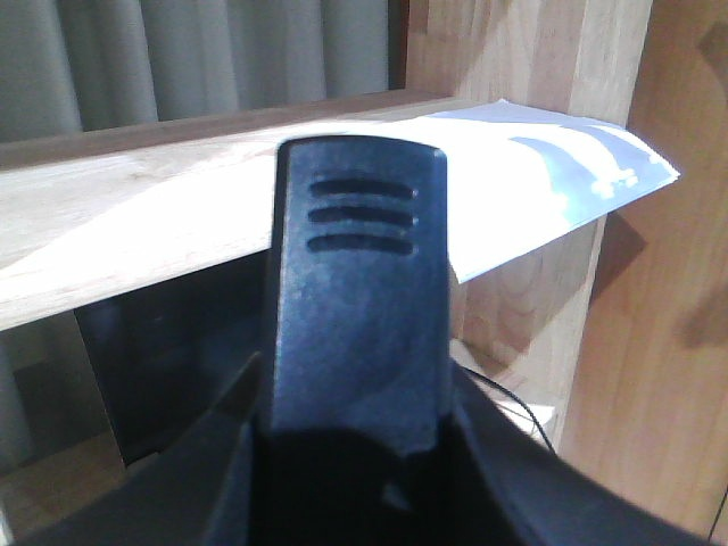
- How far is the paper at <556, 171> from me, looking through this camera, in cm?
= 44.5
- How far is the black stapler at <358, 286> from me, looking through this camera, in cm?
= 9.2
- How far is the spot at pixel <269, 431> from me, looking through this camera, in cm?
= 8.6
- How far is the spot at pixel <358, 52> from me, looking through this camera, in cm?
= 80.2
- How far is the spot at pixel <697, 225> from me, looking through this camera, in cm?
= 56.0
